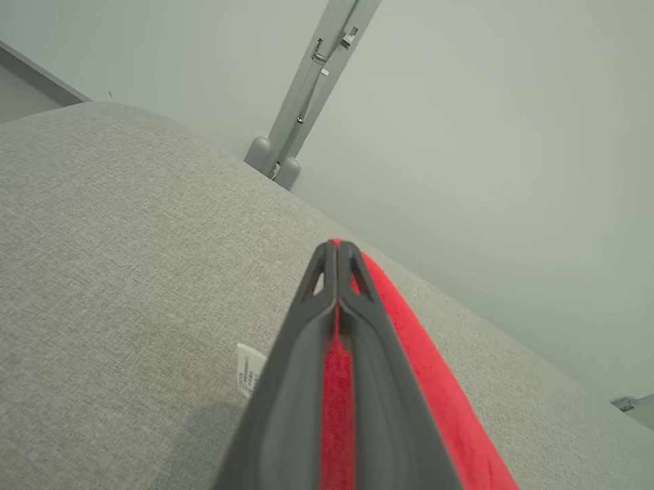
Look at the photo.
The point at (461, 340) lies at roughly 34.7cm from the camera.
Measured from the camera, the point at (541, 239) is 57.2cm away.
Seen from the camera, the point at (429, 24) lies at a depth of 44.9cm.
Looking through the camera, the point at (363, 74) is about 50.9cm away.
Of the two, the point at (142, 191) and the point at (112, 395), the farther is the point at (142, 191).
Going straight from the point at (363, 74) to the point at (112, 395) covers 50.9cm.
